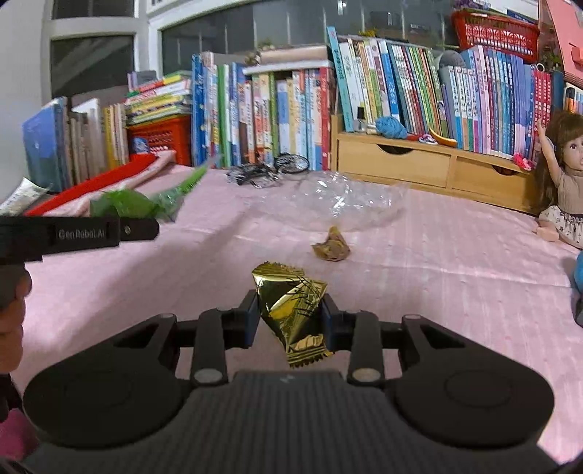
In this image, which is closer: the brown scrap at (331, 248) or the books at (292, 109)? the brown scrap
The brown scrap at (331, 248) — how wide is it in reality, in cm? 3.3 centimetres
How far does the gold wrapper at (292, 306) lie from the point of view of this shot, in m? 0.125 metres
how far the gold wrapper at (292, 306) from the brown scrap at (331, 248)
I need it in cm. 16.4 centimetres
